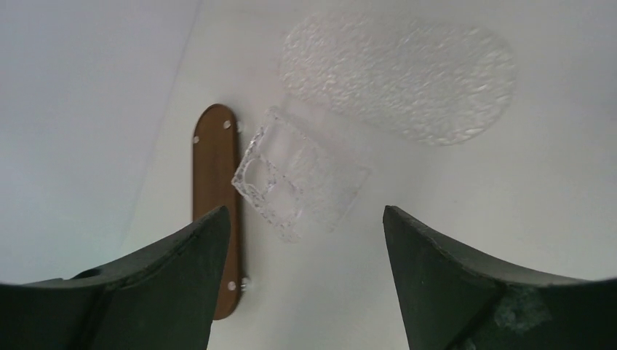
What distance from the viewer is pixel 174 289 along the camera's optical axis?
89 millimetres

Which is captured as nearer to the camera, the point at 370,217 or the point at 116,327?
the point at 116,327

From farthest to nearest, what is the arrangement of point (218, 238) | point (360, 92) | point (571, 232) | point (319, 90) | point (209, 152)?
point (209, 152) → point (319, 90) → point (360, 92) → point (571, 232) → point (218, 238)

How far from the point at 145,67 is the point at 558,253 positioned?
0.645m

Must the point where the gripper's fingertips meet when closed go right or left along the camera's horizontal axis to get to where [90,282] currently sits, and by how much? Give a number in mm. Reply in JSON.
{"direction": "left", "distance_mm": 42}

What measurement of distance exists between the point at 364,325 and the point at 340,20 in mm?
350

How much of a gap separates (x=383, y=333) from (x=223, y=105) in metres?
0.365

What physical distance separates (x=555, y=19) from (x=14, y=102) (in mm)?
672

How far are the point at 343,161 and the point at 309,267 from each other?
129mm

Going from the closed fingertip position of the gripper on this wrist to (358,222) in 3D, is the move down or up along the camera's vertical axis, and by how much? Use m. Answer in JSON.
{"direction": "down", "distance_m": 0.031}

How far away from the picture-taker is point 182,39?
59.6cm

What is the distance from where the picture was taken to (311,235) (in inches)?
14.54

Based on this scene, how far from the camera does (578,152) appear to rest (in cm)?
23.3

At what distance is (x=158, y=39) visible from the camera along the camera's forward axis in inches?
22.32

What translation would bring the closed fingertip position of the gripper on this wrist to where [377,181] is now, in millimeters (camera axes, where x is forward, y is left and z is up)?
(178, -72, 12)

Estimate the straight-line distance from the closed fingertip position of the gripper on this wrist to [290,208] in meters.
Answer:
0.247

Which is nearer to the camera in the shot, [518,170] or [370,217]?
[518,170]

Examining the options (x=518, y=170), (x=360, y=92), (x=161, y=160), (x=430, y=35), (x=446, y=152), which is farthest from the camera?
(x=161, y=160)

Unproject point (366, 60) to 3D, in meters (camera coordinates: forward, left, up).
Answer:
(0.354, -0.064, 0.130)

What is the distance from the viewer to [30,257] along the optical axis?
548 mm

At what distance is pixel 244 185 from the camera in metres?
0.436

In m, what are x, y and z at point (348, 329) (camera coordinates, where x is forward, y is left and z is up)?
(0.326, -0.041, -0.160)

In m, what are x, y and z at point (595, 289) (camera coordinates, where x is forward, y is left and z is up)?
(0.042, -0.039, -0.015)

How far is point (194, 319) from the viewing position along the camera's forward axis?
103mm

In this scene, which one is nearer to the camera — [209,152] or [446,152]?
[446,152]

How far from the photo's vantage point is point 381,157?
1.075ft
